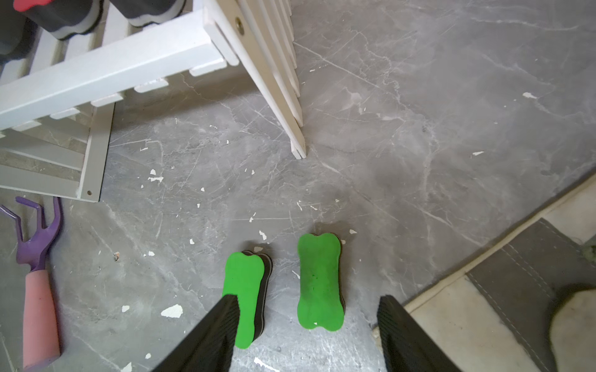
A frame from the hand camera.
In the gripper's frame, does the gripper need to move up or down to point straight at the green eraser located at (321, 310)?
down
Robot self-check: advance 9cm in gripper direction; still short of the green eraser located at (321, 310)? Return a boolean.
false
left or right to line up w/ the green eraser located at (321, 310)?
right
